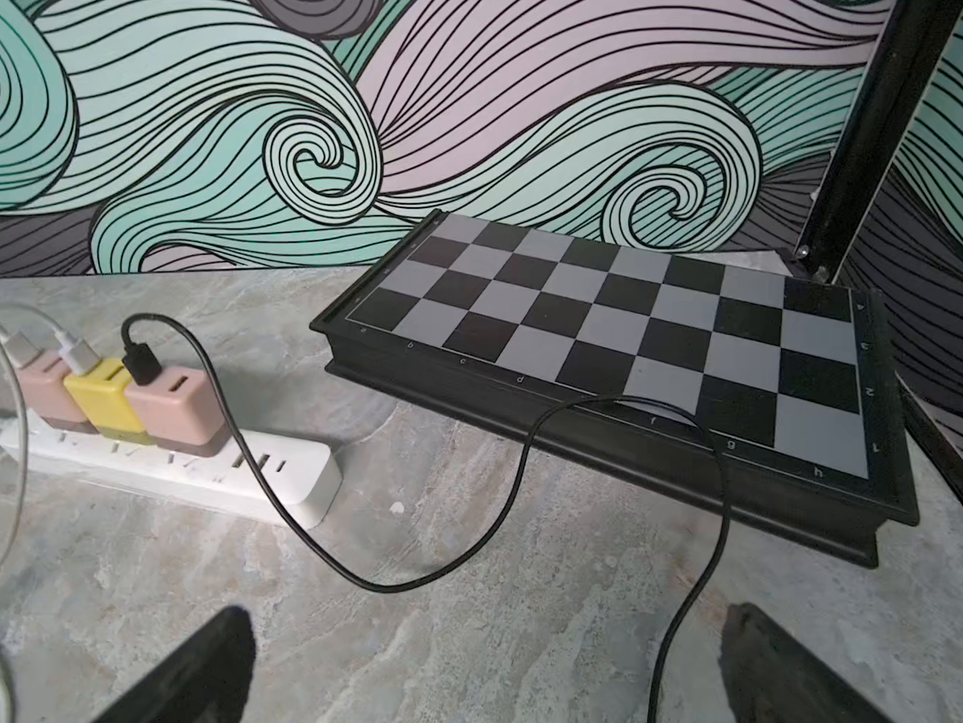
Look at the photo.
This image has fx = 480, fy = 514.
To grasp the black lead at (389, 588), the jaws have to slide left.
Measured along the approach axis, the fingertips are short of the black lead at (389, 588) by 4.3 inches.
